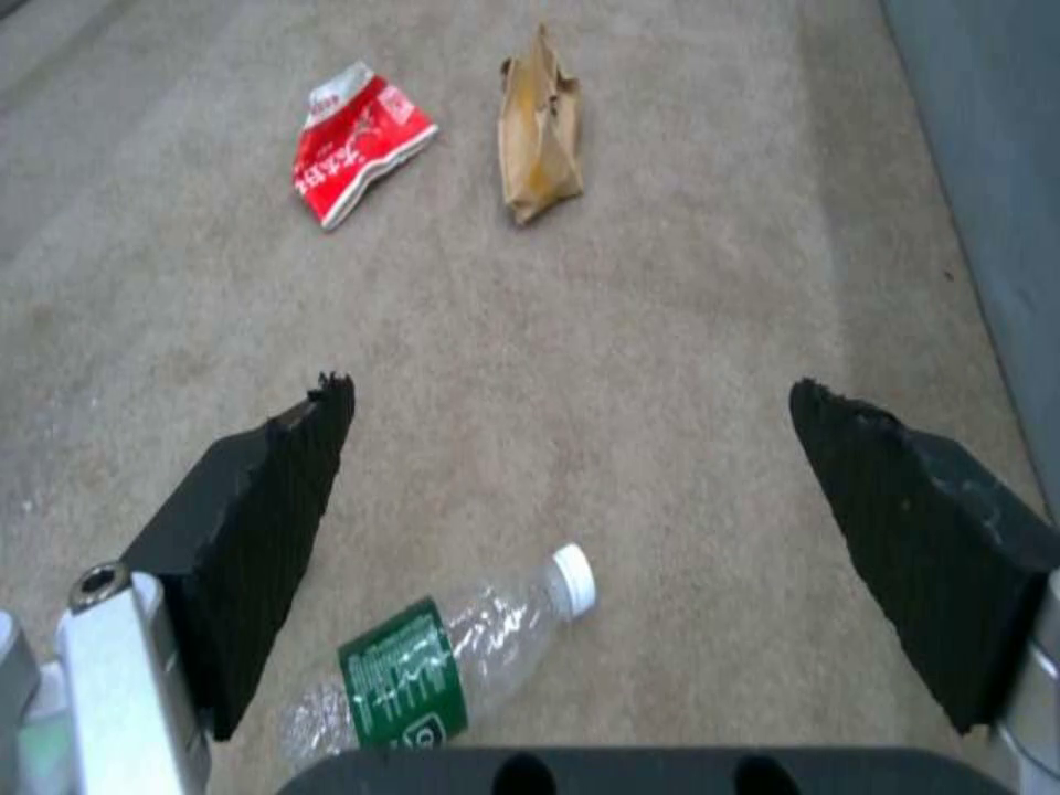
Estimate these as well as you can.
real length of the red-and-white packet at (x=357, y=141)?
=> 0.150 m
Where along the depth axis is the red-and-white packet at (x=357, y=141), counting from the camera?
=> 0.577 m
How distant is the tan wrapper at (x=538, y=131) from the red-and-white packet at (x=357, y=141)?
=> 0.204 m
